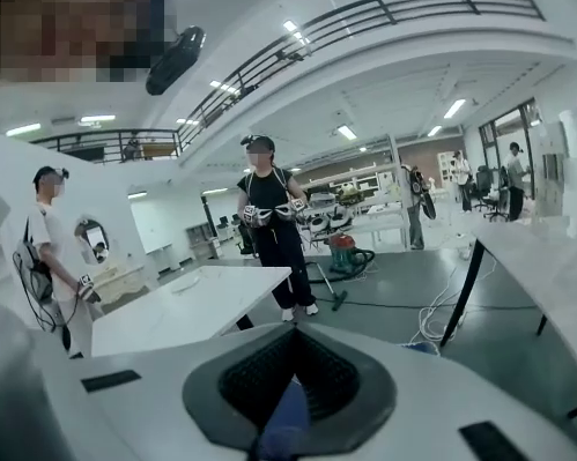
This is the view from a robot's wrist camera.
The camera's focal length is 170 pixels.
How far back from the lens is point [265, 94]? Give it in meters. 2.303 m
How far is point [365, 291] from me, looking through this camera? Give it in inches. 60.5 in
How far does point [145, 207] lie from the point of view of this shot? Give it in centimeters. 425.6 cm
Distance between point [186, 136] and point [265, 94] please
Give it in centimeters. 299.3 cm
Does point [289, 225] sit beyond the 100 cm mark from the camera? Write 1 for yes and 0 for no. 1
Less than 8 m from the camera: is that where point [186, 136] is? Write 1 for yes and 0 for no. 1
